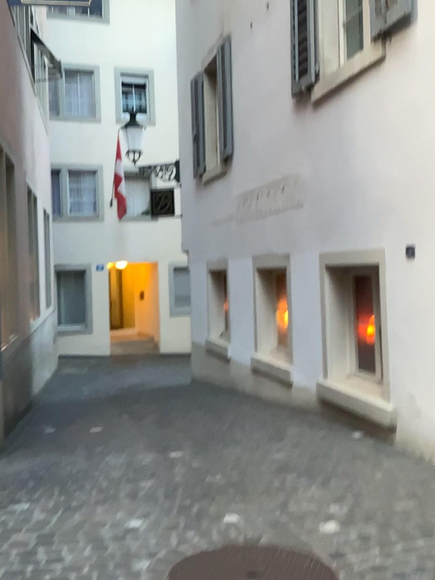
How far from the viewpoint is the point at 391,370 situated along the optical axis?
194 inches

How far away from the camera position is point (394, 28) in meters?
4.63

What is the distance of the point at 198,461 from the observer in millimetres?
4786

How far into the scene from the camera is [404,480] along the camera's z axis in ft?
13.3

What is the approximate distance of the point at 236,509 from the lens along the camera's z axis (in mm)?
3769

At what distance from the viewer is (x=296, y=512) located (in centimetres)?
369

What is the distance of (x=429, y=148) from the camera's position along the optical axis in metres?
4.26

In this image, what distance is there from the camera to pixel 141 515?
12.0 feet

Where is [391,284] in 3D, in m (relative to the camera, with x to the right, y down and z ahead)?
(1.26, -0.04, 4.87)

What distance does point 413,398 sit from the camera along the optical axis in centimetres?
462
